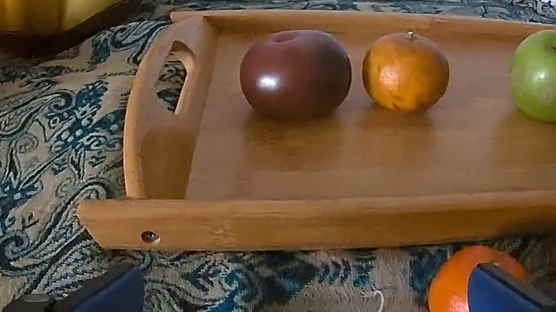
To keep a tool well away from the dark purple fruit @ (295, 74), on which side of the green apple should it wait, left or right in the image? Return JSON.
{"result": "right"}
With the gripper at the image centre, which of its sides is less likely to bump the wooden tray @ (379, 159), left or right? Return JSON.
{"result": "left"}
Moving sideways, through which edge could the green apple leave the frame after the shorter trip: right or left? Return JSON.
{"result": "right"}
